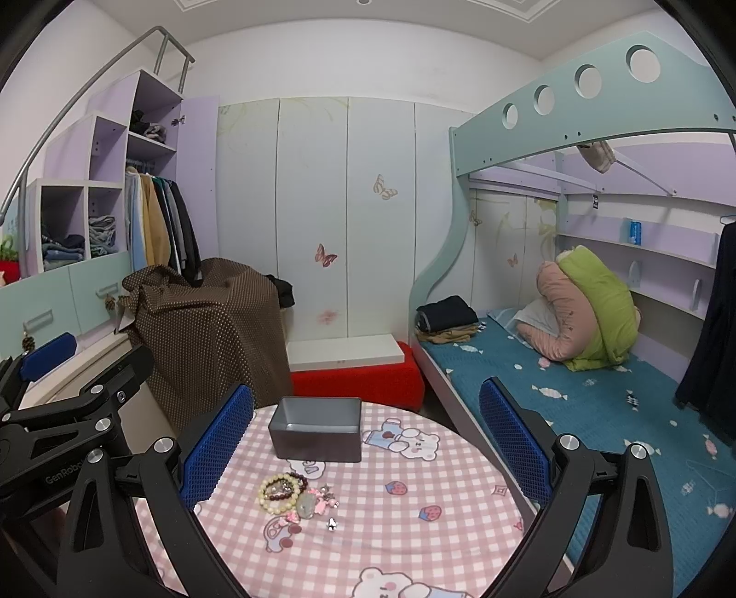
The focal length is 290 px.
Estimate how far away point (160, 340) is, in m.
0.848
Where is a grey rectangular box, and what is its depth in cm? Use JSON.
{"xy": [315, 422], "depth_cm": 49.9}
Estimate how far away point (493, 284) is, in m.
1.776
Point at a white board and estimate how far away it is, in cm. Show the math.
Location: (382, 196)
Edges: (347, 219), (414, 219)
Apparent size = 414 − 347 = 67 px
Physical size ≈ 39.3 cm
Distance from the camera = focal length × physical size / apparent size = 290 × 39.3 / 67 = 170.1 cm
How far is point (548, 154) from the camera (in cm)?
152.2
